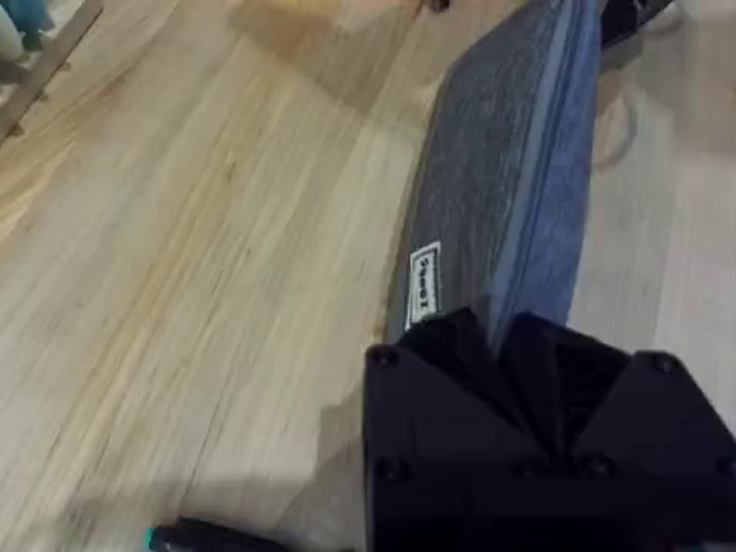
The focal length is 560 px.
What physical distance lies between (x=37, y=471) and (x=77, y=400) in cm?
3.2

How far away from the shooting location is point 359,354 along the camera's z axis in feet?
0.88

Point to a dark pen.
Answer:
(197,538)

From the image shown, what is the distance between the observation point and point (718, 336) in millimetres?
293

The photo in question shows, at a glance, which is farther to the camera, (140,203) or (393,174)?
(393,174)

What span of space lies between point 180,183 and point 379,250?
11.1 centimetres

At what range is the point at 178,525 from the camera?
225mm

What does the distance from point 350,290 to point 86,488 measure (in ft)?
0.47

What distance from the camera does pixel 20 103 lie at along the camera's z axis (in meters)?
0.29

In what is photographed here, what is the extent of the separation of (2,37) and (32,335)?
13.9 centimetres

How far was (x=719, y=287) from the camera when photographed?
30.6 cm

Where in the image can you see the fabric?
(503, 184)

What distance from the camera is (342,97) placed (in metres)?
0.33

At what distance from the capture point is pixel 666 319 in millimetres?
294

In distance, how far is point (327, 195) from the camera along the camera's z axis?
0.30 m

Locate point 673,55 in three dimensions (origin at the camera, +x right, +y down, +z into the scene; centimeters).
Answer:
(20.0, -14.4, 37.3)

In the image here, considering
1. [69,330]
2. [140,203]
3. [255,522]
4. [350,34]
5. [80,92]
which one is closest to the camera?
[255,522]

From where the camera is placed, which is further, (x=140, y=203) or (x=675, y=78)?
(x=675, y=78)

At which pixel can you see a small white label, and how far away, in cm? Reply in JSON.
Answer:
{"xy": [422, 284], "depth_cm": 22.9}

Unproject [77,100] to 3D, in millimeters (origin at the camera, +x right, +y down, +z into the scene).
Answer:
(-161, -97, 306)
